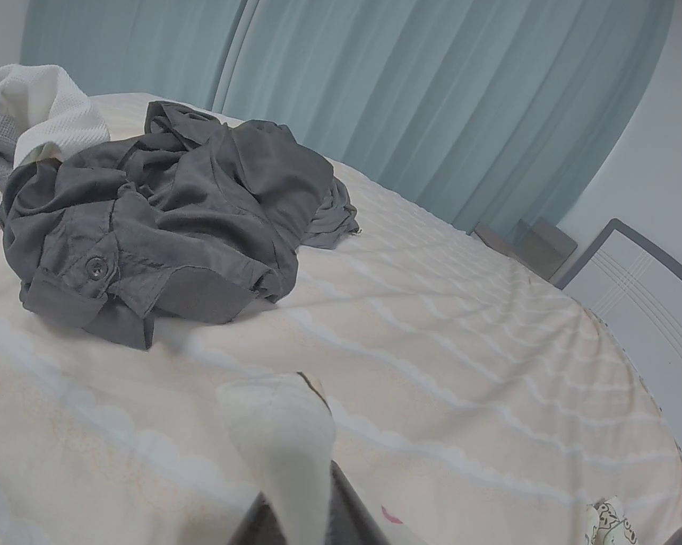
**Question:** Depth comparison between point (x=100, y=133) and point (x=392, y=79): which is farther? Format: JSON
**Answer:** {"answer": "point (x=392, y=79)"}

**Question:** How much distance separates the camera from point (x=373, y=429) in mm? Format: JSON
**Answer:** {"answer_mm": 178}

**Question:** Report the point-to-point distance between point (x=373, y=429) and point (x=392, y=79). Use mm. Format: JSON
**Answer:** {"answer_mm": 1273}

**Question:** How far away does point (x=259, y=265) sit from the point where this was shot in mm? Format: JSON
**Answer:** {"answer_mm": 196}

**Question:** Between point (x=160, y=233) and point (x=541, y=211), which is nearer the lens? Format: JSON
**Answer:** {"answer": "point (x=160, y=233)"}

**Question:** So is point (x=556, y=361) further from the camera than 900mm, would you say? Format: JSON
**Answer:** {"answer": false}

